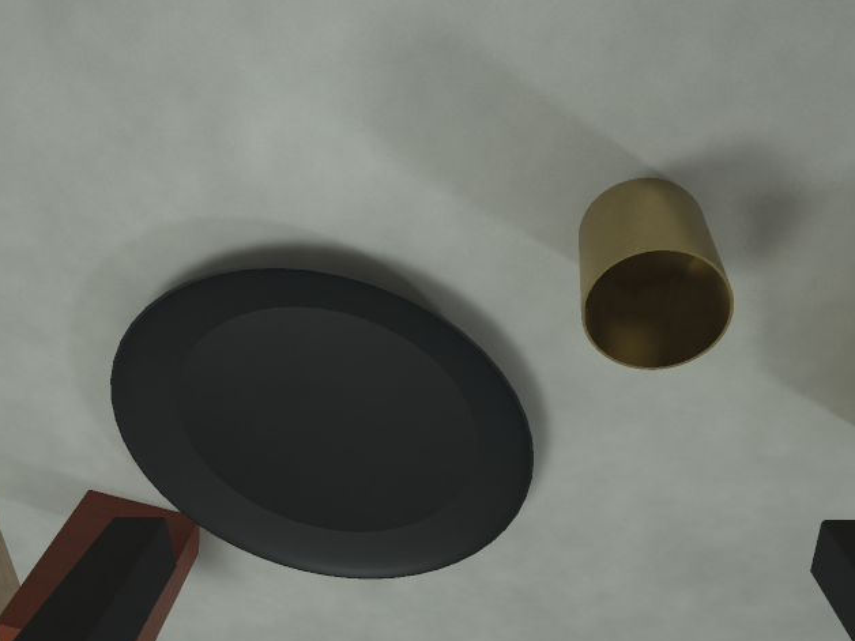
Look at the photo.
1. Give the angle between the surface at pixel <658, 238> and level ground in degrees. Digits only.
90
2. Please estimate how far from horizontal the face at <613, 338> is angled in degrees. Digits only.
90
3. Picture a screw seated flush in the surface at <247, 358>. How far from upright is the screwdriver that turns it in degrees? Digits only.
0
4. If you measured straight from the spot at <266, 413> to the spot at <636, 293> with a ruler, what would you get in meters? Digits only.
0.20
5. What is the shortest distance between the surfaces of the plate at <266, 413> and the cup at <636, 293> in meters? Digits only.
0.06
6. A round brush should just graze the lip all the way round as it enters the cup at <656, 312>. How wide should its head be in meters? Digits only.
0.05
